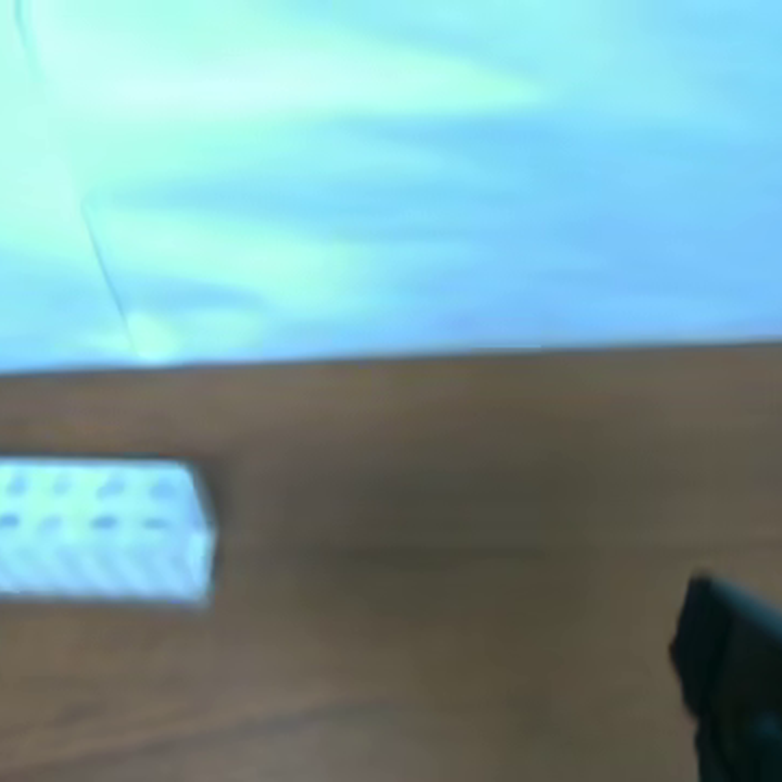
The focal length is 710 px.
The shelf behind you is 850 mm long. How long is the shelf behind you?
850 mm
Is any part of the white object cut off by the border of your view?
Yes, its left end runs out of view.
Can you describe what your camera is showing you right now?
I see a blurry brown, wood-like surface with a white block-shaped object on the left that has rows of small dark spots or holes. A pale blue-green area fills the top of the view, and a dark shape, probably part of my gripper, shows at the lower right.
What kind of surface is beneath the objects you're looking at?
It's a brown surface that looks like wood.
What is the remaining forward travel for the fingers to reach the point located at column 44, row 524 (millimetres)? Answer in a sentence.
In the gripper's forward direction, the gap from the tips to the point located at column 44, row 524 measures 212 mm.
